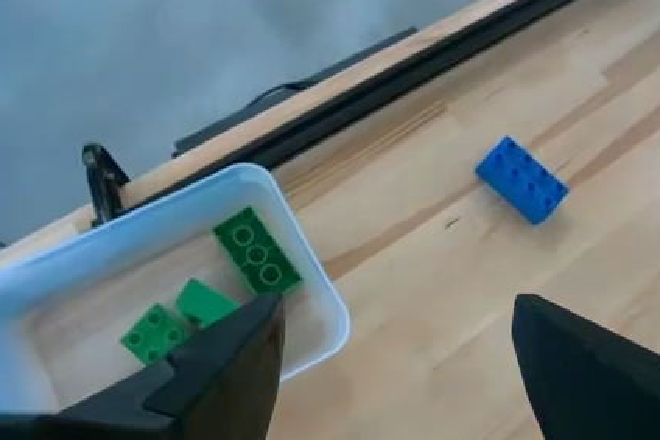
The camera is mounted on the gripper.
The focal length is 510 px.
- A graduated filter darkens the photo progressively toward its top edge. Which of the blue block seen at <530, 187> or the green block seen at <266, 268> gets darkened more?
Options: the blue block | the green block
- the blue block
- A box must be placed so both the green block seen at <266, 268> and the blue block seen at <530, 187> are to its right in the image. Which one should it sit just beside, the blue block seen at <530, 187> or the green block seen at <266, 268>?
Options: the blue block | the green block
- the green block
- If this photo were mirrored side-to-side, on which side of centre would the blue block seen at <530, 187> be: left or right?
Options: right | left
- left
- If you rotated this photo by 180 degrees, would the green block seen at <266, 268> be the higher of the two, compared with the blue block seen at <530, 187>?
Options: yes | no
- yes
